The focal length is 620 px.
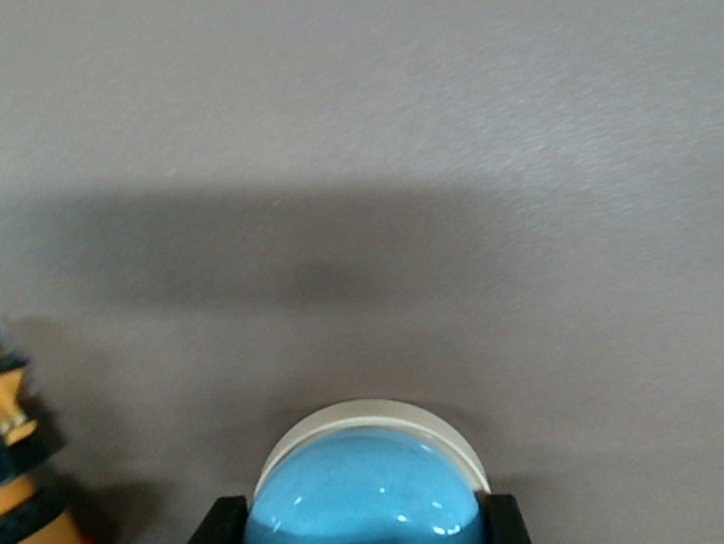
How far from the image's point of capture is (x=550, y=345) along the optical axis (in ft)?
0.50

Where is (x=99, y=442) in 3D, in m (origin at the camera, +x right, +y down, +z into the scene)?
(-0.068, 0.045, 0.164)

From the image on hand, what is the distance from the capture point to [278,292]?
0.16m

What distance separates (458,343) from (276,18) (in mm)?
89

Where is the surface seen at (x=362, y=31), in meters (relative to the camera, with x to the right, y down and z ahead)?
(0.000, -0.057, 0.148)

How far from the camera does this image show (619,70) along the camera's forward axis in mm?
144

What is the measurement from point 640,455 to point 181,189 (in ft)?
0.44

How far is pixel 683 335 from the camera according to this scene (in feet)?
0.49

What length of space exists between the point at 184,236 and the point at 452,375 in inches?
2.96

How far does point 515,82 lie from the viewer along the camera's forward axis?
0.15 m

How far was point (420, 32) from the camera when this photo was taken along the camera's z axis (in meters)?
0.15

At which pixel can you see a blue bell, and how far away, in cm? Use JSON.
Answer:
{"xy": [364, 535], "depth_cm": 12.6}

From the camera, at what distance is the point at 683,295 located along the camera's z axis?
149 mm

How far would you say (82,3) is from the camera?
0.15 m

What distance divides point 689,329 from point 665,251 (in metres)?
0.02
